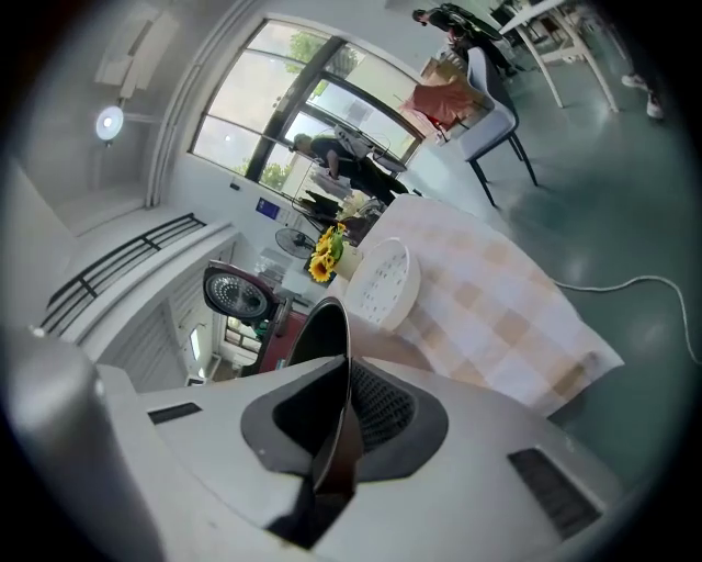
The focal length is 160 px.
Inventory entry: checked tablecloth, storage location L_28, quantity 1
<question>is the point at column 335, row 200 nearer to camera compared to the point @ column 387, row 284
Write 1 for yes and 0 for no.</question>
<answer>0</answer>
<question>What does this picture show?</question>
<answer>It shows a fisheye view past my gripper of a table with a checked cloth, a white perforated basket and sunflowers, in a bright room with people in the background.</answer>
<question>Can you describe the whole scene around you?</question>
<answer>My gripper is in the foreground, holding something dark and brownish in front of a table with a beige and white checked cloth. On the table are a white basket with holes and some yellow sunflowers. Behind it are large windows, a chair piled with things, a greenish floor and people in dark clothes.</answer>
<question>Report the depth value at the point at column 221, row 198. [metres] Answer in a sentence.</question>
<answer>It's 2.7 m away.</answer>
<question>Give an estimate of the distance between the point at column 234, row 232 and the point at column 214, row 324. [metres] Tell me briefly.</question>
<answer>roughly 3.5 m</answer>
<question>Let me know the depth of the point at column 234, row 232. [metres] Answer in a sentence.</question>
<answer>I'd say 2.9 m.</answer>
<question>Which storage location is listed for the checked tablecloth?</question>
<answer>L_28</answer>
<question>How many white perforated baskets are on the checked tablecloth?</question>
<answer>There is one white perforated basket on the cloth.</answer>
